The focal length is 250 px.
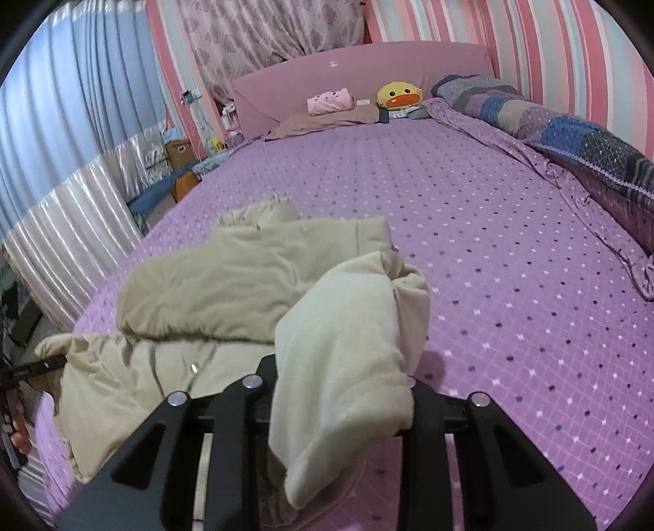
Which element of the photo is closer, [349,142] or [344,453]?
[344,453]

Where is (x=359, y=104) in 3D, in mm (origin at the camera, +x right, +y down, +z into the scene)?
(209, -1076, 1387)

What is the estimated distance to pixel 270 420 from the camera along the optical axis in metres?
0.06

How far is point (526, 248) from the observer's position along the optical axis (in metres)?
0.34

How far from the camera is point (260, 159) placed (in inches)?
40.86

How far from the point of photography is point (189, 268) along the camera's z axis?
0.34 meters

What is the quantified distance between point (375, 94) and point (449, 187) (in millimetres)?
1258

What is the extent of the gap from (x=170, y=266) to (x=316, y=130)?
1235 mm

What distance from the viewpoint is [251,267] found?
0.31 metres

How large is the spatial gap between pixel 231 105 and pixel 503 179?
1918 mm

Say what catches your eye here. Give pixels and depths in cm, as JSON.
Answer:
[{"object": "yellow duck plush", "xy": [398, 96], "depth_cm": 121.8}, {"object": "pink headboard", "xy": [368, 70], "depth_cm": 127.5}]

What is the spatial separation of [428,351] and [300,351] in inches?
9.38

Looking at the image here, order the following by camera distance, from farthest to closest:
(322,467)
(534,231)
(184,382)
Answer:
(534,231)
(184,382)
(322,467)

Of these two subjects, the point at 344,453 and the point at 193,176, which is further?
the point at 193,176

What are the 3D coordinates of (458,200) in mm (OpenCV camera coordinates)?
(281, -149, 480)

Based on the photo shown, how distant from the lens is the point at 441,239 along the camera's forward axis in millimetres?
404

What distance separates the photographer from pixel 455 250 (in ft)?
1.24

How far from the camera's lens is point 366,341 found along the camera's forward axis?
7.2 centimetres
